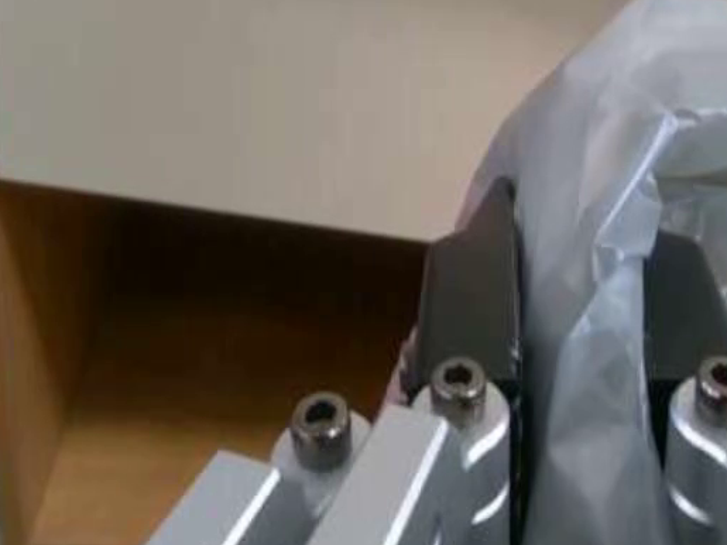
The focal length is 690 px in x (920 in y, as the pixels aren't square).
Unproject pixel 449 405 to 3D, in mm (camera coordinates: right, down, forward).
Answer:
(11, 13, 90)

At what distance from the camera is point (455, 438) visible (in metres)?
0.084

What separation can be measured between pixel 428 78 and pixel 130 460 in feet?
1.054

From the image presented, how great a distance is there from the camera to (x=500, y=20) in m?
0.312

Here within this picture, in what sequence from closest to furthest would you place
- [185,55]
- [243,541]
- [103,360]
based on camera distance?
[243,541], [185,55], [103,360]

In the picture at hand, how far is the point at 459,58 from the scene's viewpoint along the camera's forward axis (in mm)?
321

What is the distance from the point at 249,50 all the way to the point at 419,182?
0.314 ft

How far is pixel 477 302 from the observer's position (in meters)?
0.105

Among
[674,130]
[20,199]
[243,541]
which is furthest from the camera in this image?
[20,199]

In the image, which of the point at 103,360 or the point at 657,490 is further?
the point at 103,360

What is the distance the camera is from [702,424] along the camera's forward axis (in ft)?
0.267

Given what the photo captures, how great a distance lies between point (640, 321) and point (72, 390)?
516 millimetres

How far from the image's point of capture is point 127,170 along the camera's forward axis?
1.138 feet

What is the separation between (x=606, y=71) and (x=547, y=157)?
1.5 cm

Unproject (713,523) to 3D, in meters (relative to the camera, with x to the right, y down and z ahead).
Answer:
(0.044, 0.024, 0.082)

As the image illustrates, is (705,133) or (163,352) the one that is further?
(163,352)

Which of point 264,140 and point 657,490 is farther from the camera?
point 264,140

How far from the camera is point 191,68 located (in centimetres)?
32.3

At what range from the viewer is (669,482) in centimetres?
8.7

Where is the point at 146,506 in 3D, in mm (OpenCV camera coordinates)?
(-141, 116, 505)

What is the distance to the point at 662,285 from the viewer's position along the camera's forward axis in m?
0.101

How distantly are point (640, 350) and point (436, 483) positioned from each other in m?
0.032

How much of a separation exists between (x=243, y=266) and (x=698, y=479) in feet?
2.022
